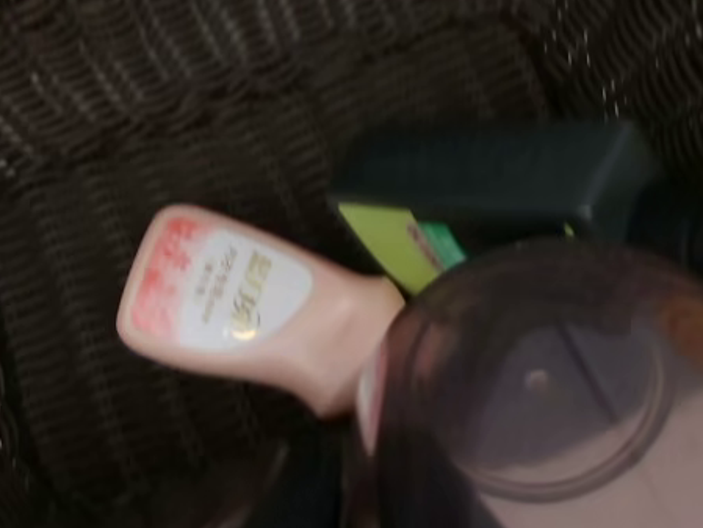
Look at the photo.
| the point at (605, 61) vs the point at (268, 500) nearer | point at (268, 500) |
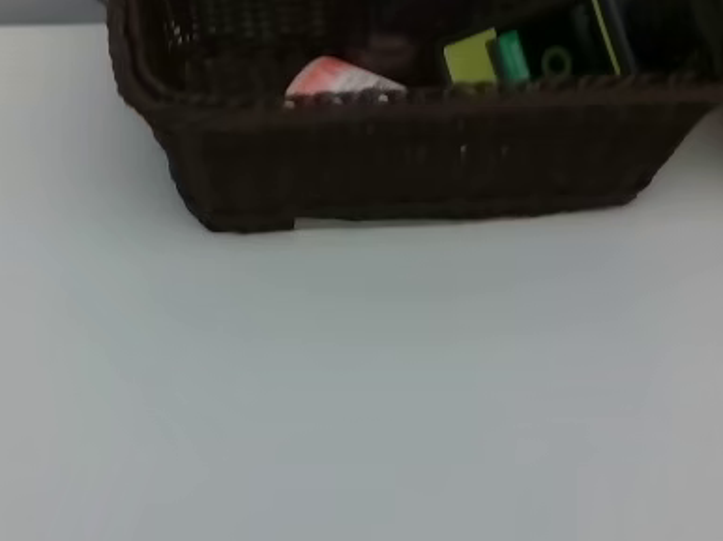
| the point at (57, 519) vs the dark basket seen at (426, 167) nearer | point at (57, 519) |
